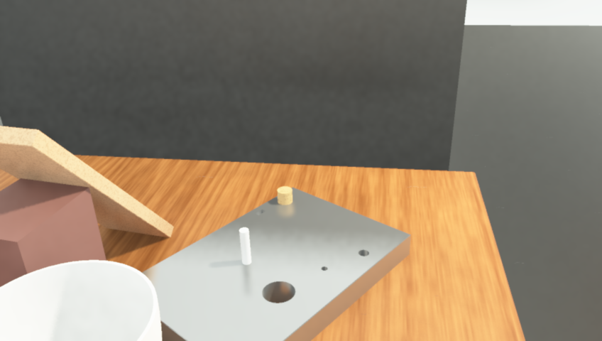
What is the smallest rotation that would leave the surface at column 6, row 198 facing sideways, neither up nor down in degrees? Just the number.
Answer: 90
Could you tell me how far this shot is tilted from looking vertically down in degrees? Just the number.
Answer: 63
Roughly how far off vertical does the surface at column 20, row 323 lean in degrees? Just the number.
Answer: 6
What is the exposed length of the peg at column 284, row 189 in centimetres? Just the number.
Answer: 1.3
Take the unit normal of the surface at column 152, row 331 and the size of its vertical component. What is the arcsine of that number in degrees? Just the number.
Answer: 1
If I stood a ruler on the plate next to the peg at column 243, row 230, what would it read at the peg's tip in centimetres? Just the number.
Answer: 3.1
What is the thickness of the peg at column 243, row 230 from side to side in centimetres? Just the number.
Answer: 0.7
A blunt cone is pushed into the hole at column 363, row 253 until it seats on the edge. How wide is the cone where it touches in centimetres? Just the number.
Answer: 0.9
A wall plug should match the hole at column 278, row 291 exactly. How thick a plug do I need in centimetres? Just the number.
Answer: 2.6
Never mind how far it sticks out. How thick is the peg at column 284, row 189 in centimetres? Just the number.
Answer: 1.5
